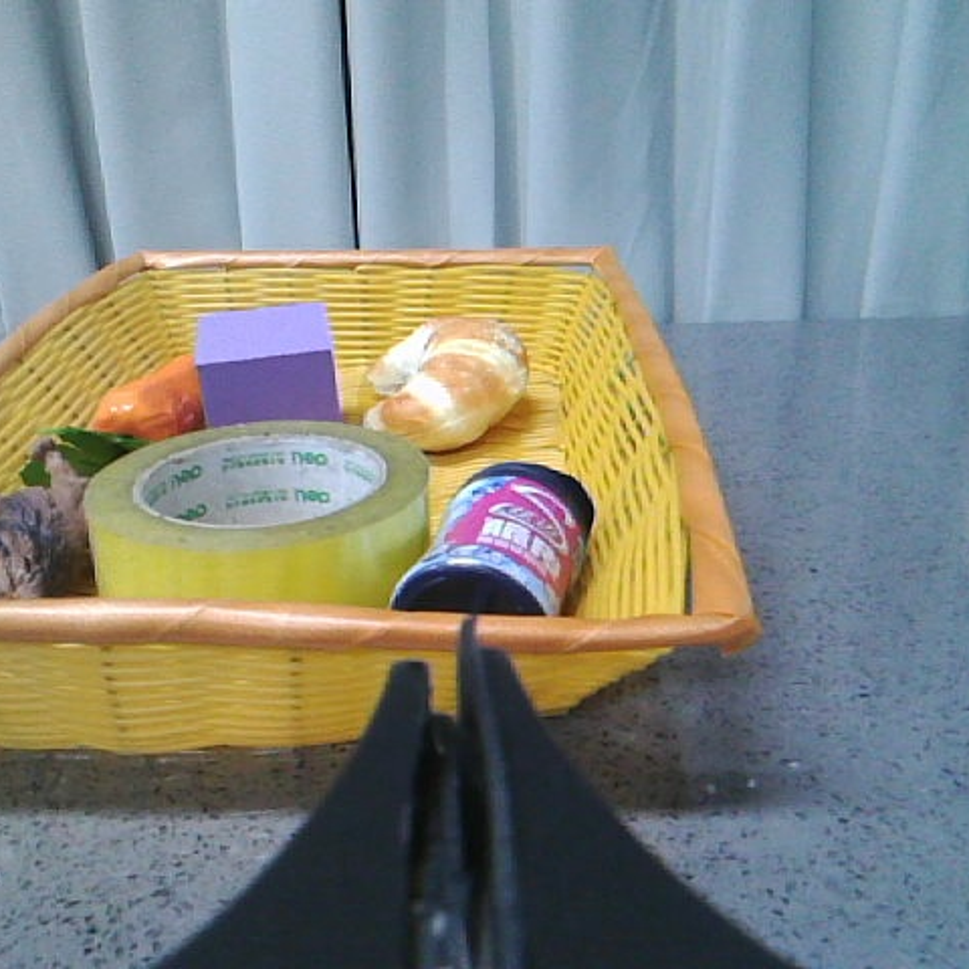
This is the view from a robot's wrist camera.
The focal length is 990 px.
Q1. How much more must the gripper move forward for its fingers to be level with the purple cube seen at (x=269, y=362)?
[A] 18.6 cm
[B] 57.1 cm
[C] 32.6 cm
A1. [C] 32.6 cm

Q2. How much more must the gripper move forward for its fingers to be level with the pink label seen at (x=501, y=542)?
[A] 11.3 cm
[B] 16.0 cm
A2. [B] 16.0 cm

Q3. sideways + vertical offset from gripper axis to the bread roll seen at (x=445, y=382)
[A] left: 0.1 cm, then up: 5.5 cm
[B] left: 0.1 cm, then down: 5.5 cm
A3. [B] left: 0.1 cm, then down: 5.5 cm

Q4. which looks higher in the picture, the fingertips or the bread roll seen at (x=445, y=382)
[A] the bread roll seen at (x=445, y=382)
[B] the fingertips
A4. [A] the bread roll seen at (x=445, y=382)

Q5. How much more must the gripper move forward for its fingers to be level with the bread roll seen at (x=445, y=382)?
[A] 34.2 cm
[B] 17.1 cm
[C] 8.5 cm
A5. [A] 34.2 cm

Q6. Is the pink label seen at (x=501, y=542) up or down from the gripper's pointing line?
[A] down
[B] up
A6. [A] down

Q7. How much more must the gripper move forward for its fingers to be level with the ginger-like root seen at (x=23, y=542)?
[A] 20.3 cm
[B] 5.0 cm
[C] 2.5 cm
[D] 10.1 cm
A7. [A] 20.3 cm

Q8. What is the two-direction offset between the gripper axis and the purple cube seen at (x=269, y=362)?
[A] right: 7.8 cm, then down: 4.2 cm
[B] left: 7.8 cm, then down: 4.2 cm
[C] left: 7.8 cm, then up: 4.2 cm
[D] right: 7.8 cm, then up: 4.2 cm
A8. [B] left: 7.8 cm, then down: 4.2 cm

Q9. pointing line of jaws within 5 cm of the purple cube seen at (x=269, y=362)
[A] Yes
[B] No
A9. [B] No

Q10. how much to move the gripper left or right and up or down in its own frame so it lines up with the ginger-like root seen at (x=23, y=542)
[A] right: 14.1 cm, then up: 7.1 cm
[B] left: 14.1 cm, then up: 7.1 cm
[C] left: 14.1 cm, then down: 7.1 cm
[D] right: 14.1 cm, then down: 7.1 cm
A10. [C] left: 14.1 cm, then down: 7.1 cm

